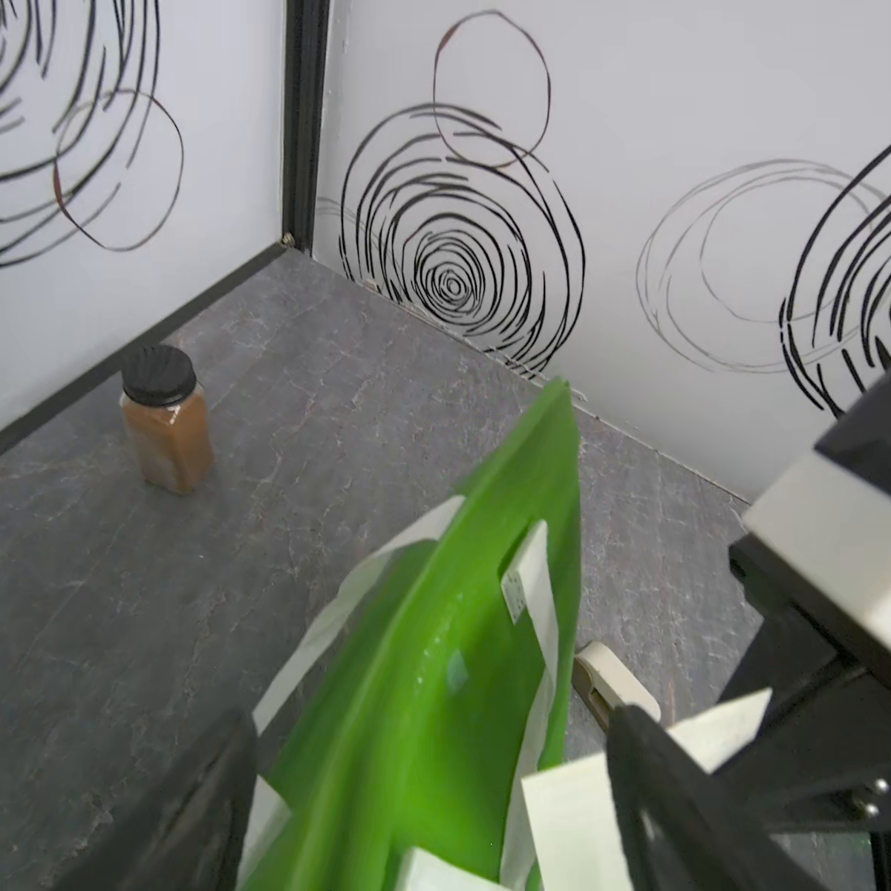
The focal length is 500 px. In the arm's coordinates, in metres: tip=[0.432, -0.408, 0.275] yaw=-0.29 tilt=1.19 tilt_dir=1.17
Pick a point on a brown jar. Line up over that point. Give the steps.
Brown jar: at (165, 410)
Going straight down, the gripper lands at: (320, 847)
Error right in the image ≈ -0.137 m
Error up in the image ≈ 0.212 m
Image right, in the arm's axes = (cos(yaw), sin(yaw)) = (cos(-0.29), sin(-0.29)) = (0.958, -0.286)
Image up, in the arm's axes = (-sin(yaw), cos(yaw)) = (0.286, 0.958)
Move = error right × image right + error up × image up = -0.137 × (0.958, -0.286) + 0.212 × (0.286, 0.958) = (-0.071, 0.242) m
Target = tip + move = (0.432, -0.408) + (-0.071, 0.242) = (0.361, -0.166) m
Length of the move = √((-0.071)² + 0.242²) = 0.252 m
Lined up to begin with (within 0.02 m)? 0.252 ≥ 0.02, so no
